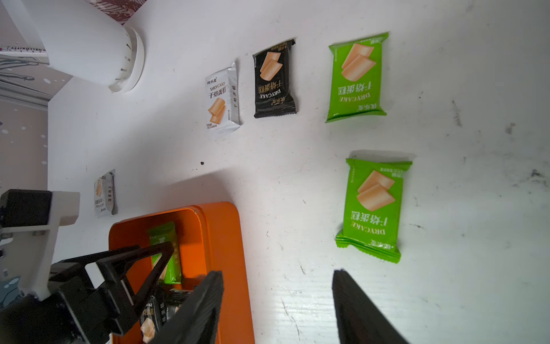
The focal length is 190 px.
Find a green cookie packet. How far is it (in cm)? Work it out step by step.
Pixel: (358, 55)
Endpoints: (356, 115), (358, 39)
Span in pixels = √((358 - 356)² + (115 - 39)²) = 76 px
Actual span ≈ 6.8 cm
Distance from the camera = focal length × actual span / span in pixels = 190 × 6.8 / 76 = 17.0 cm
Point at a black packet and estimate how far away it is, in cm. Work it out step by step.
Pixel: (273, 98)
Endpoints: (274, 46), (275, 115)
Span in pixels = √((275 - 274)² + (115 - 46)²) = 69 px
Actual span ≈ 7.6 cm
Distance from the camera = focal length × actual span / span in pixels = 190 × 7.6 / 69 = 20.9 cm
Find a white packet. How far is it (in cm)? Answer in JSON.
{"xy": [222, 96], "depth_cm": 25.3}
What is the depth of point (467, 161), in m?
0.154
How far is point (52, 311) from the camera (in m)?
0.155
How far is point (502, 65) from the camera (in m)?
0.149
